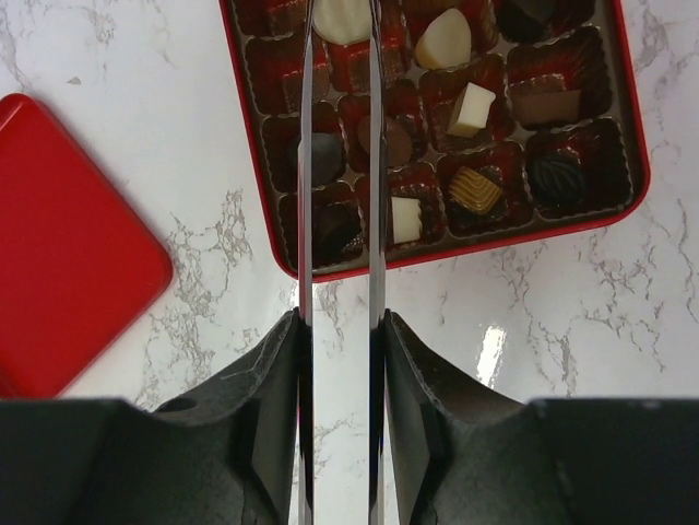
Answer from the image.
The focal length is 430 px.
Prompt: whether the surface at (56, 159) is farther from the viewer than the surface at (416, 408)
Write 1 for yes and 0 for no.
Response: 1

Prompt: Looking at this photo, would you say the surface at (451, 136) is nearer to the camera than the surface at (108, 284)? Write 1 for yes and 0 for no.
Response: 1

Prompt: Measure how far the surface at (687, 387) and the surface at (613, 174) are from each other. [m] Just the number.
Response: 0.136

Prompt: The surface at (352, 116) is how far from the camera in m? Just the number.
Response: 0.231

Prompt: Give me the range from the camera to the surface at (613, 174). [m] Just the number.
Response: 0.208

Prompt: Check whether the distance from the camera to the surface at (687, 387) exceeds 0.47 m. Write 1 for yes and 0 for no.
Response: 0

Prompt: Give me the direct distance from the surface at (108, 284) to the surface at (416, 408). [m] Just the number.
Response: 0.301

